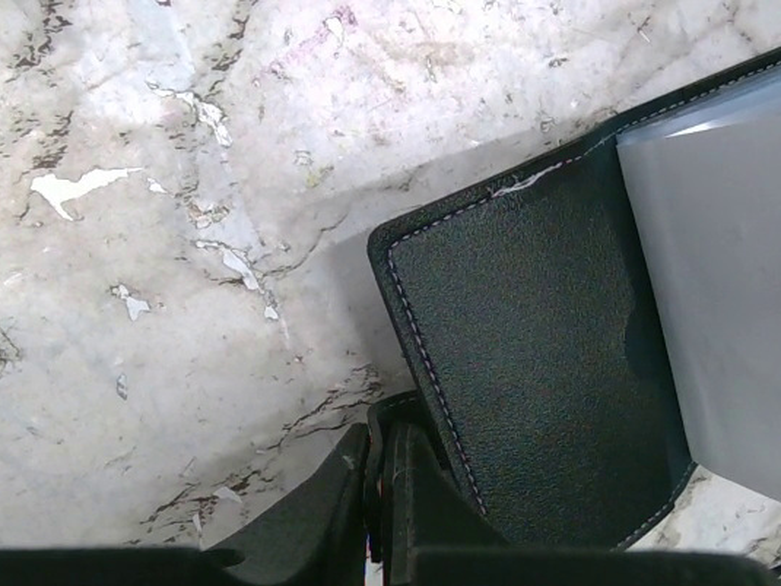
fingertips to the card holder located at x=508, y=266, forward component along the approach axis only (cm)?
Answer: About 3.2 cm
From fingertips to the grey sleeve page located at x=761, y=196, what's the distance (cm)?
Answer: About 9.4 cm
Which side of the fingers is the card holder on, and how far over (cm)?
Answer: 3.0 cm to the right
